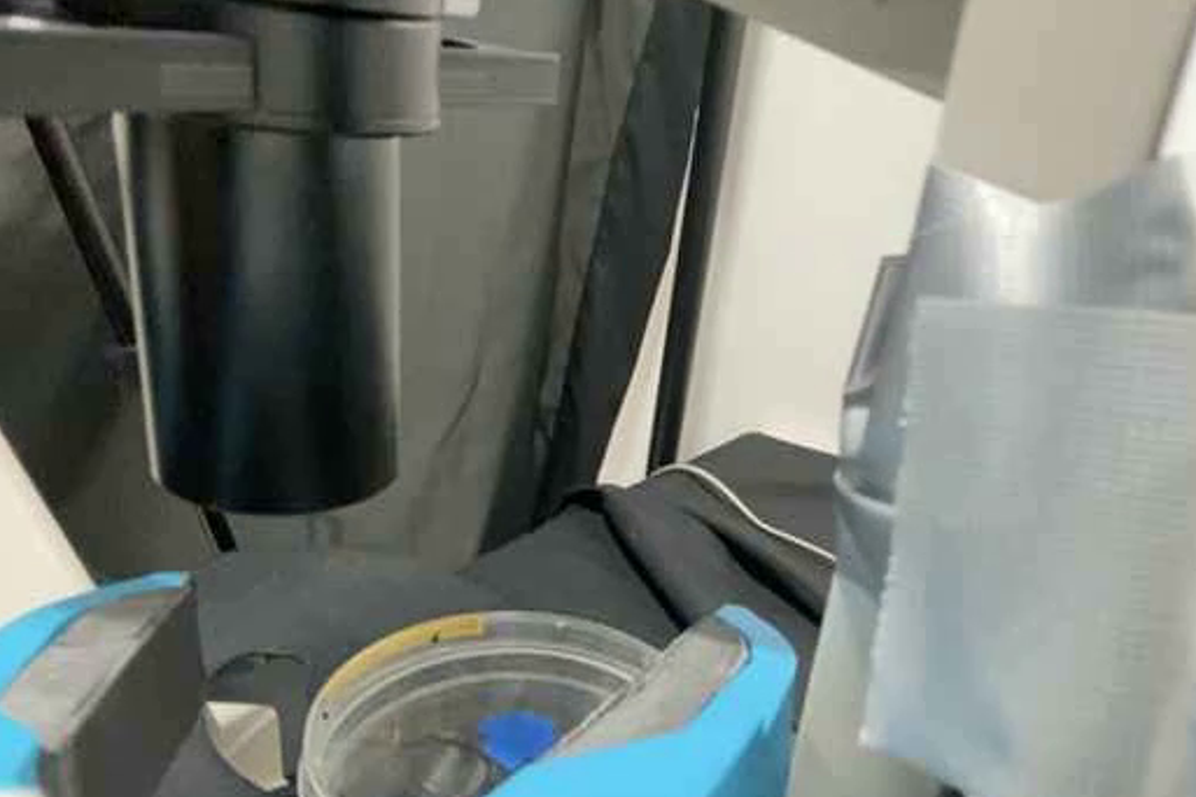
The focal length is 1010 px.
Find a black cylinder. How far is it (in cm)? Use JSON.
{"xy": [264, 231], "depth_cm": 17.4}
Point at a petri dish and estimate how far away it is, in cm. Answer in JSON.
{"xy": [446, 707], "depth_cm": 26.9}
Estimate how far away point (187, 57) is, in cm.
14.8
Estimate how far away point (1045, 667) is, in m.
0.10
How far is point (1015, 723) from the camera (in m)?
0.10
